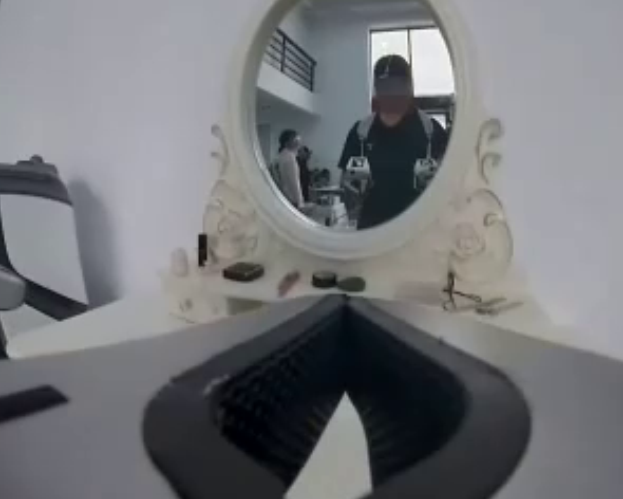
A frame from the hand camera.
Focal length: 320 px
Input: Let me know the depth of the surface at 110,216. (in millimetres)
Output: 864 millimetres.
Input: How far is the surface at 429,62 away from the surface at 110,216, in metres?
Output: 0.922 metres.
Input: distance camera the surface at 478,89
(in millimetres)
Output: 477 millimetres.
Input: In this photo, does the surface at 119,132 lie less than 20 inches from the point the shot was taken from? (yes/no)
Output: No.
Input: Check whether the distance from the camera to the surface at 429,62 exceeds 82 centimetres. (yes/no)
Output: No.
